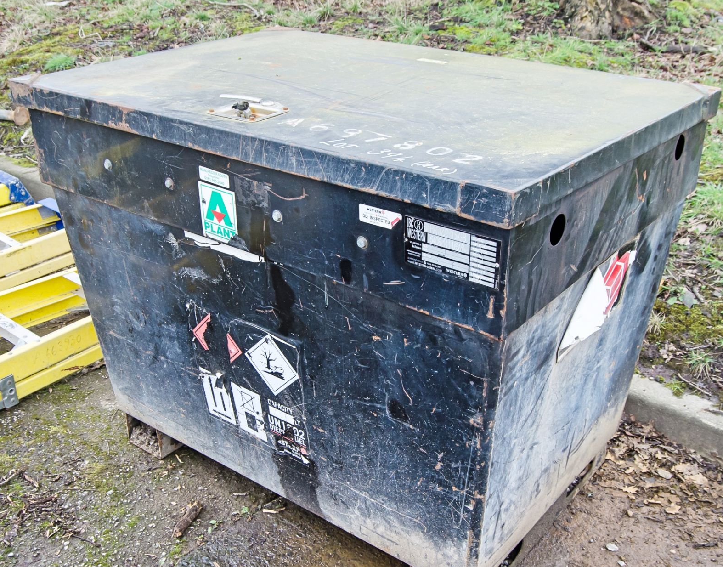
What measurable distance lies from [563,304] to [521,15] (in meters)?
4.56

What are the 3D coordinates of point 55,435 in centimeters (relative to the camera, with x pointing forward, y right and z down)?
(278, -123, 61)

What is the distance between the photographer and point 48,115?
206 centimetres

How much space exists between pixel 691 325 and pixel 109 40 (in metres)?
5.63

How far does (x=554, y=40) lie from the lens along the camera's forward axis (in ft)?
16.9

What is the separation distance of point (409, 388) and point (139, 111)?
3.19ft

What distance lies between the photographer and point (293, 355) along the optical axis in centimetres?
188

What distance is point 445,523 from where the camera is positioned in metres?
1.79

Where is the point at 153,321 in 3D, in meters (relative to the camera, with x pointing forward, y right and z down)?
(2.22, -0.66, 0.12)

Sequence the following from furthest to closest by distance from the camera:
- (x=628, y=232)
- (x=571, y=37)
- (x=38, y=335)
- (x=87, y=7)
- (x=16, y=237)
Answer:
(x=87, y=7) → (x=571, y=37) → (x=16, y=237) → (x=38, y=335) → (x=628, y=232)

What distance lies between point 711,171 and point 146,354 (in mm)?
3087

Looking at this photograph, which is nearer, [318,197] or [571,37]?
[318,197]

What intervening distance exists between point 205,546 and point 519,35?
14.5ft

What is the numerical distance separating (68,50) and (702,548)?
6221 mm

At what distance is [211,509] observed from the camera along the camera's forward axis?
2.41 m

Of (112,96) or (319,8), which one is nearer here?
(112,96)

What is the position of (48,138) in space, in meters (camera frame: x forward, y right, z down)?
(2.10, -0.94, -0.44)

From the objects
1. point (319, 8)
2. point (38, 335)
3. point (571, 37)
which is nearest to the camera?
point (38, 335)

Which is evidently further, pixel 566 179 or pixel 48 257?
pixel 48 257

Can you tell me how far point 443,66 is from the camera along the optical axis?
2.32 meters

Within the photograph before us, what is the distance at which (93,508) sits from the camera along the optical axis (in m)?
2.42

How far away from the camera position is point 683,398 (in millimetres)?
2643

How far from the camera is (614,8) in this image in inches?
213
